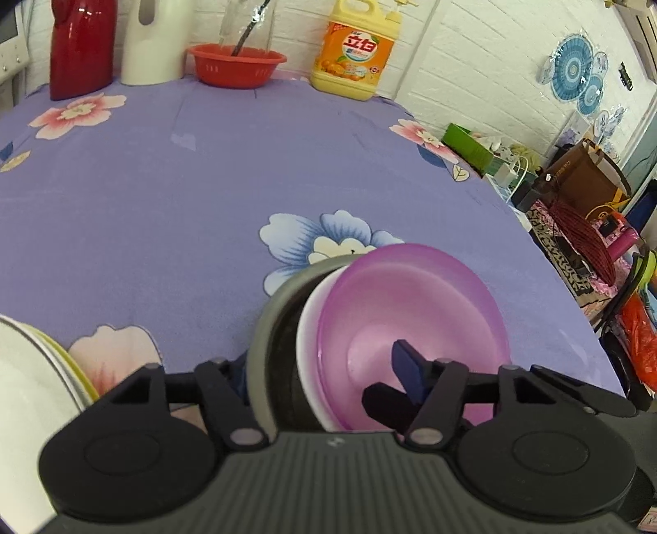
camera-to-surface at [180, 497] distance (inches)	1.5
Euclidean the surface at [180, 497]–the surface at [197, 222] (inches)	8.1
the surface at [365, 70] depth estimate (inches)	20.9
the surface at [197, 222] depth (inches)	8.3
Euclidean distance the surface at [365, 70] to the surface at [199, 290] (inches)	22.6
the surface at [294, 65] camera depth (inches)	22.8
